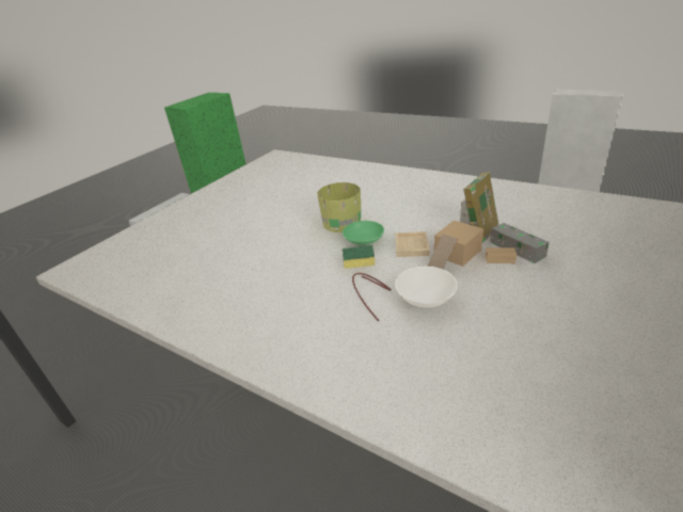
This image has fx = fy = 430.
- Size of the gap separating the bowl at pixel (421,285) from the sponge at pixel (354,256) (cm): 12.2 centimetres
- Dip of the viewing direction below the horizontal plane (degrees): 33°
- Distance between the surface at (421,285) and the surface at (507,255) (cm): 24.9 centimetres
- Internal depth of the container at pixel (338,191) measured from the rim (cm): 11.2 centimetres
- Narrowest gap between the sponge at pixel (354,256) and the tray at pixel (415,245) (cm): 6.3 centimetres
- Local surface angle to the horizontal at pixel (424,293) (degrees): 0°
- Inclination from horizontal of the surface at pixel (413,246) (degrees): 6°
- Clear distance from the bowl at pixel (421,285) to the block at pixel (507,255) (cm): 14.8 centimetres
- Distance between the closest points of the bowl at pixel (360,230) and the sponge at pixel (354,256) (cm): 2.5 centimetres
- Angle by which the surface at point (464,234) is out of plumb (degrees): 90°
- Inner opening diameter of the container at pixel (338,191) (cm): 13.5 centimetres
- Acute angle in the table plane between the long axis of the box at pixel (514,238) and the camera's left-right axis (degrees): 56°
